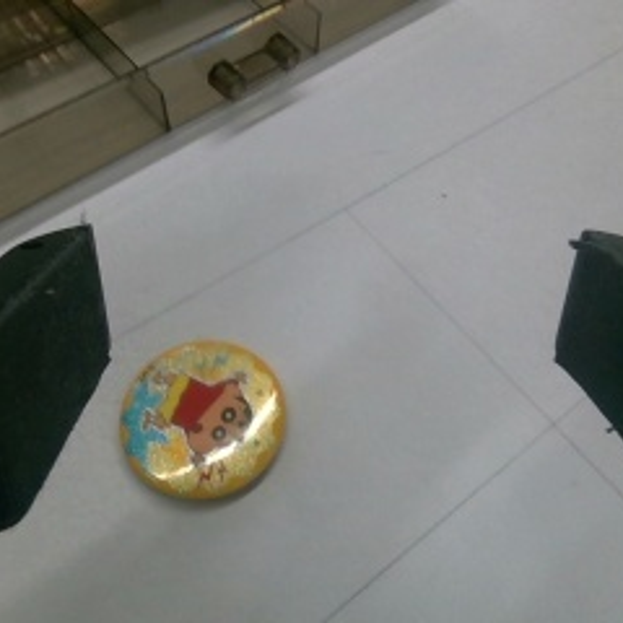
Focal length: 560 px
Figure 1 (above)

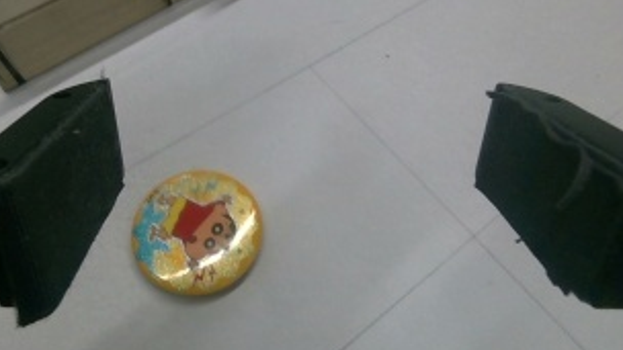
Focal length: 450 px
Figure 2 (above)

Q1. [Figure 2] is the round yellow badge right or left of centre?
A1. left

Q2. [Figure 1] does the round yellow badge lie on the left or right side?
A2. left

